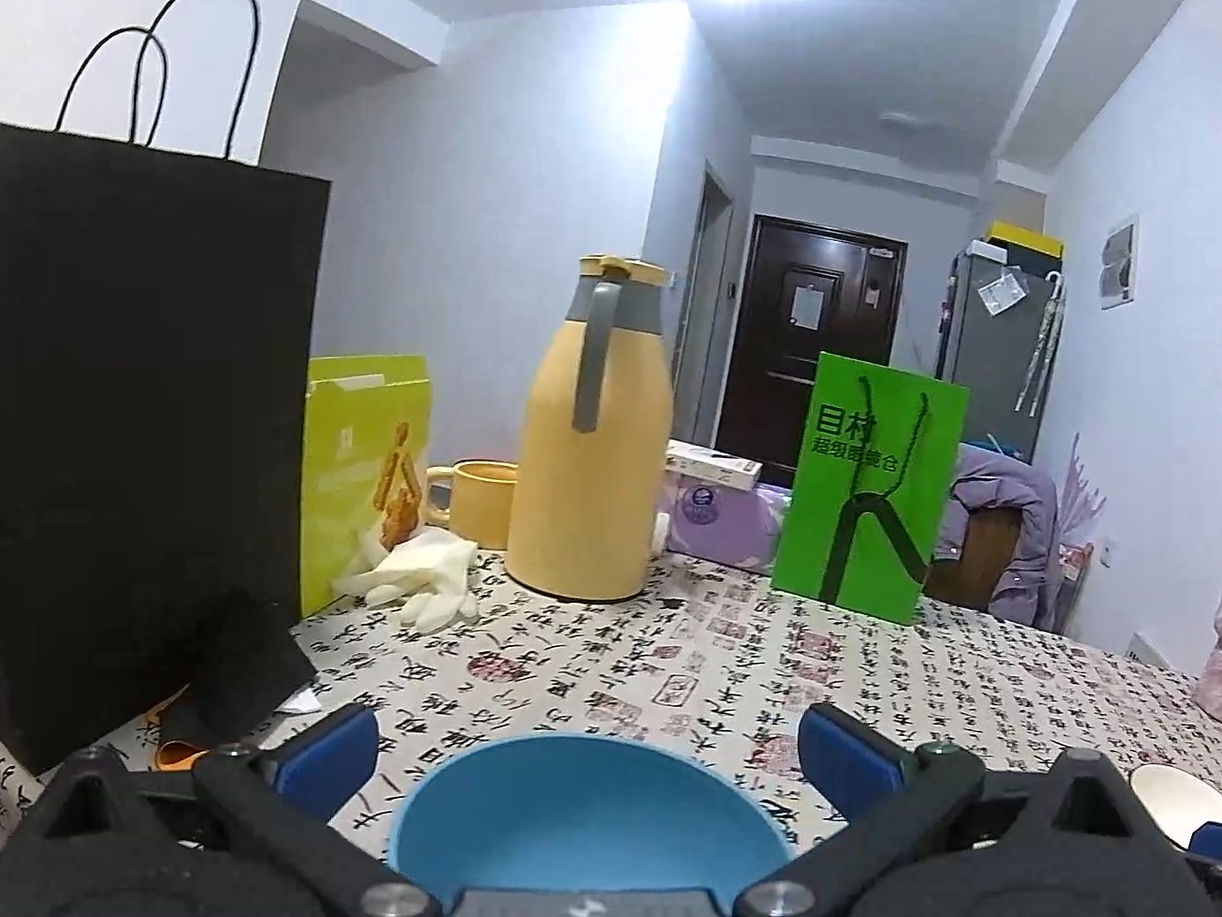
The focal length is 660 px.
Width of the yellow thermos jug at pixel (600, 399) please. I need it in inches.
5.2
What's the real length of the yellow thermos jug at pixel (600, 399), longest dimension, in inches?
12.4
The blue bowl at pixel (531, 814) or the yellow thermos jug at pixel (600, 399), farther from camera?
yellow thermos jug
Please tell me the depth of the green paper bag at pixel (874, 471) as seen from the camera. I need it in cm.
67.4
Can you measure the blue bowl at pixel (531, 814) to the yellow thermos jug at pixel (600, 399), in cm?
37.7
